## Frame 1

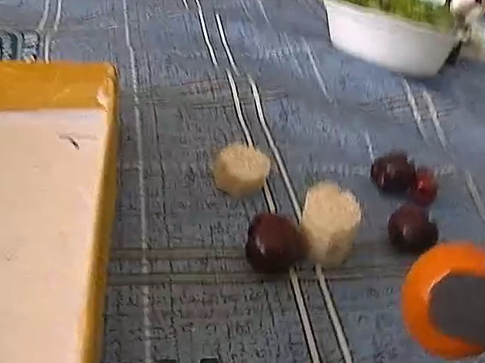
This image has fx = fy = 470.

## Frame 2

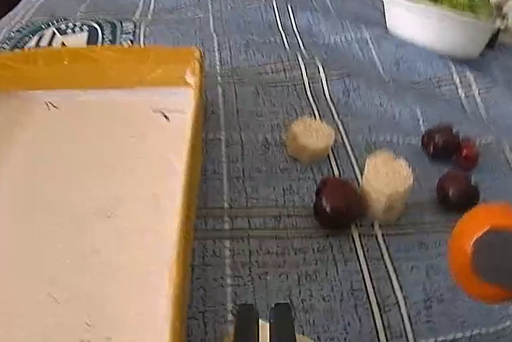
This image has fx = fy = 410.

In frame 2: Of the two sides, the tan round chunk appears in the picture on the right.
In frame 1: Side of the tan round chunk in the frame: right.
